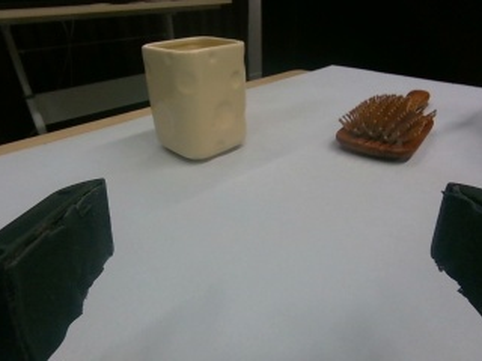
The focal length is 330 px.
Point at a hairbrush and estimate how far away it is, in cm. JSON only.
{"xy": [387, 124], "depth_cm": 34.5}
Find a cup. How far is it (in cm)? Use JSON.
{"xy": [193, 65], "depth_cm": 29.0}
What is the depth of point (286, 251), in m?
0.22
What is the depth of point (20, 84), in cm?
148.3
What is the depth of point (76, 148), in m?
0.39
